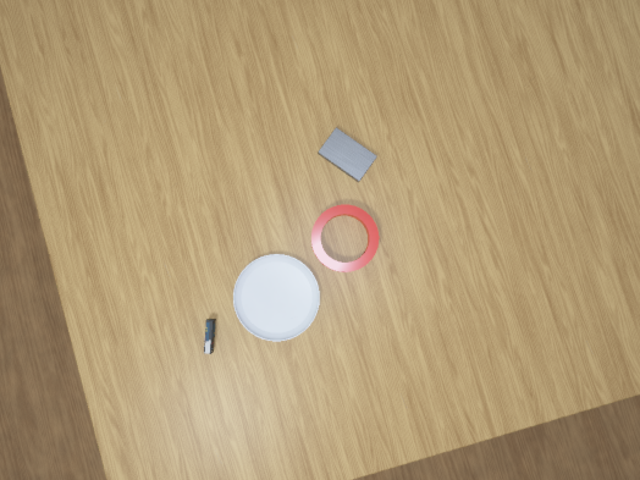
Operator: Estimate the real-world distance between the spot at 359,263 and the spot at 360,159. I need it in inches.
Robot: 7
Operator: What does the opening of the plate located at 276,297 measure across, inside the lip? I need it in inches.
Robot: 5
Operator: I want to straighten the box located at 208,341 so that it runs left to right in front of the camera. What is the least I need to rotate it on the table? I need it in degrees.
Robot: 87
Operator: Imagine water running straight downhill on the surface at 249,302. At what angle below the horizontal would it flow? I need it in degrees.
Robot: 0
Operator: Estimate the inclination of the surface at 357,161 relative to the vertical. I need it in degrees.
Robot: 90
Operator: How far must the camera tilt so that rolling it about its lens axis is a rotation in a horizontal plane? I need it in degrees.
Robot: 4
